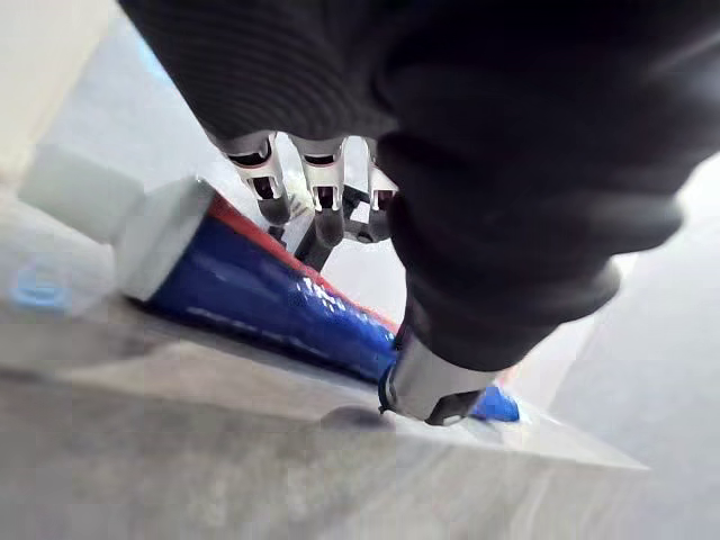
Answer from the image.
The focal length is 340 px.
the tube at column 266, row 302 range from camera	10.2 centimeters
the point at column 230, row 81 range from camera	6.4 centimeters
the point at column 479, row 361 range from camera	7.7 centimeters
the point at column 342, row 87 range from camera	6.2 centimeters
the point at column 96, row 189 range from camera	6.2 centimeters
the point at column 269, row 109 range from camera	7.3 centimeters
